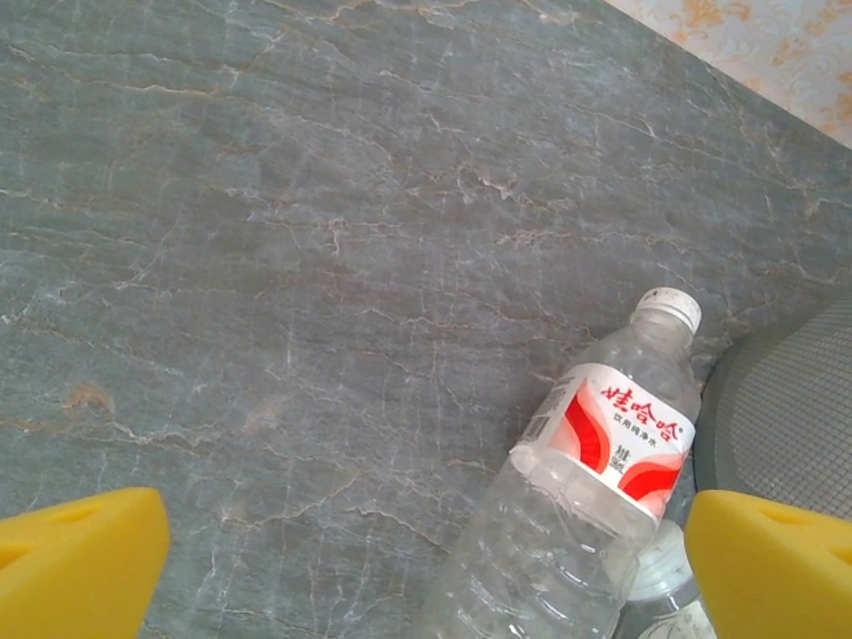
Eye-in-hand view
Q: Give the fingertip-relative position of the labelled bottle at (542, 565), gripper frame. A rough figure will do.
A: right by 0.04 m, down by 0.10 m, forward by 0.07 m
